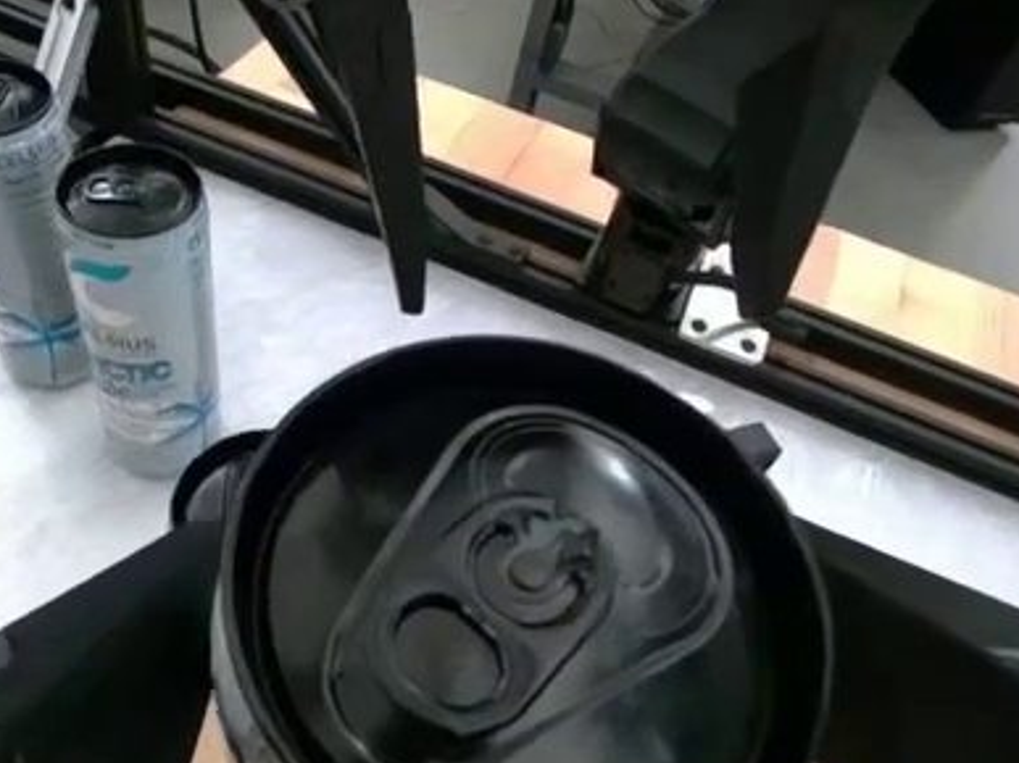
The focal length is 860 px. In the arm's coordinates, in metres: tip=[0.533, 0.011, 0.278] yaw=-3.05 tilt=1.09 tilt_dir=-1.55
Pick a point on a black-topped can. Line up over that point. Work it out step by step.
Black-topped can: at (522, 614)
Where the gripper would land: (487, 568)
Offset right in the picture ~ -0.002 m
Offset up in the picture ~ -0.017 m
Picture right, in the arm's axes = (cos(yaw), sin(yaw)) = (cos(-3.05), sin(-3.05)) = (-0.996, -0.091)
Picture up, in the arm's axes = (-sin(yaw), cos(yaw)) = (0.091, -0.996)
Move = offset right * picture right + offset up * picture up = -0.002 * (-0.996, -0.091) + (-0.017) * (0.091, -0.996) = (0.000, 0.017) m
New position = tip + move = (0.533, 0.011) + (0.000, 0.017) = (0.533, 0.028) m
Distance to move = sqrt(0.000**2 + 0.017**2) = 0.017 m
Lined up before the move (within 0.02 m)? 0.017 < 0.02, so yes
